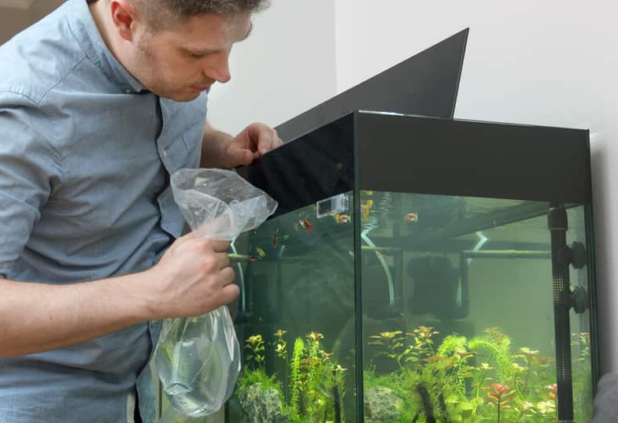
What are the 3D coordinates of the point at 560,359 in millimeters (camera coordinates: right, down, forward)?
(476, 279, 1699)

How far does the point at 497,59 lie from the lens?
7.11 ft

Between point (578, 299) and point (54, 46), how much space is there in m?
1.07

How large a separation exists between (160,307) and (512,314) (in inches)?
26.6

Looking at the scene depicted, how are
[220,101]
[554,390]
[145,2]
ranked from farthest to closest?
[220,101] > [554,390] > [145,2]

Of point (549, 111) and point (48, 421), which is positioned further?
point (549, 111)

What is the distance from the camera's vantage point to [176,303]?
4.46 ft

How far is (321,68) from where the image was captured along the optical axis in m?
3.00

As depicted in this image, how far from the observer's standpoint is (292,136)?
2297mm

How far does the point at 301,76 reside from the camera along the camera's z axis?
2974 millimetres

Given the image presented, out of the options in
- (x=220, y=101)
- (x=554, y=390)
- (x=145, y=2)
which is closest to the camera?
(x=145, y=2)

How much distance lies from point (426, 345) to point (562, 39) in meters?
0.79

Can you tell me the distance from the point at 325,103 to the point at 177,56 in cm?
81

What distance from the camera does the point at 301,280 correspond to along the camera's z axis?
68.5 inches

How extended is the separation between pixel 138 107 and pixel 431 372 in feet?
2.24

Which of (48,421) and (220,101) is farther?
(220,101)

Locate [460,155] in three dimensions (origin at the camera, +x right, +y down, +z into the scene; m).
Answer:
(0.27, -0.10, 1.62)

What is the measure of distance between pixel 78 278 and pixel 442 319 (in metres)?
0.63

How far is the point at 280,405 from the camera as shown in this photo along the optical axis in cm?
175

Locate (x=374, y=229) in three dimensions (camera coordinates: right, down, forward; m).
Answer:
(0.11, 0.03, 1.55)

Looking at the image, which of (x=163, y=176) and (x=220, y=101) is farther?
(x=220, y=101)

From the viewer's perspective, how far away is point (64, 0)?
473cm

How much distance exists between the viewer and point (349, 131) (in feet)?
5.09
